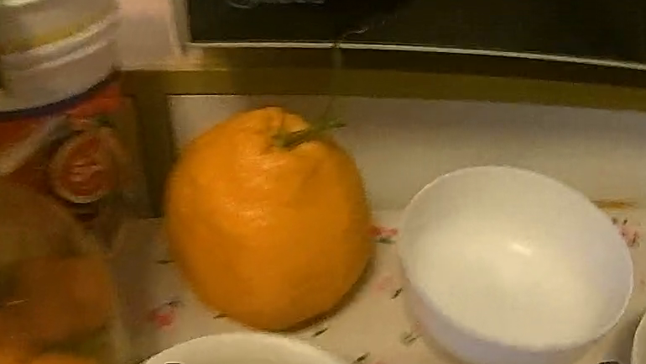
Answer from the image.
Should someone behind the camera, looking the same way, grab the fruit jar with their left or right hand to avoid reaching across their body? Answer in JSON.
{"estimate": "left"}
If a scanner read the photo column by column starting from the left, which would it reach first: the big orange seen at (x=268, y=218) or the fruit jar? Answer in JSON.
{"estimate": "the fruit jar"}
